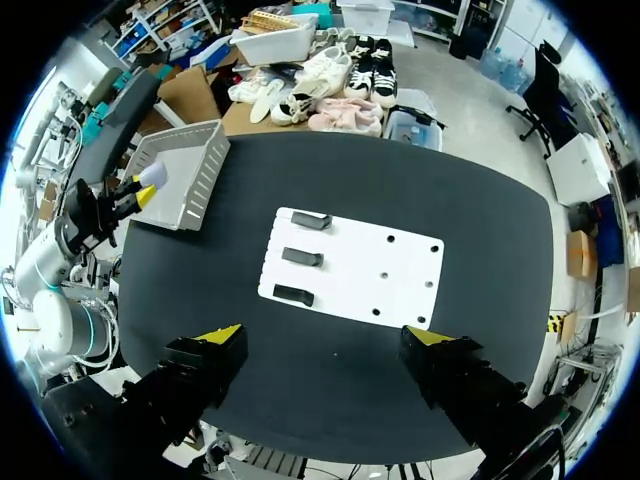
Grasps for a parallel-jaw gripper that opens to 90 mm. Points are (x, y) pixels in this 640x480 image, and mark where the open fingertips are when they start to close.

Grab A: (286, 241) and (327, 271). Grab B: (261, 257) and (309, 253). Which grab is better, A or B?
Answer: A

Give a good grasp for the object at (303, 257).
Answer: [[301, 271], [307, 246]]

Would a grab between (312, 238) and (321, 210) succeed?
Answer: Yes

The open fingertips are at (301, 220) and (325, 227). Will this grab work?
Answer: No

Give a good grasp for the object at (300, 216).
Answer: [[310, 235], [315, 212]]

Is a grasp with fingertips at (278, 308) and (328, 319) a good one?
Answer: No

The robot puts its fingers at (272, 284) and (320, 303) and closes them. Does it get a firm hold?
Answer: Yes

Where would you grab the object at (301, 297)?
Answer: [[293, 306], [298, 281]]

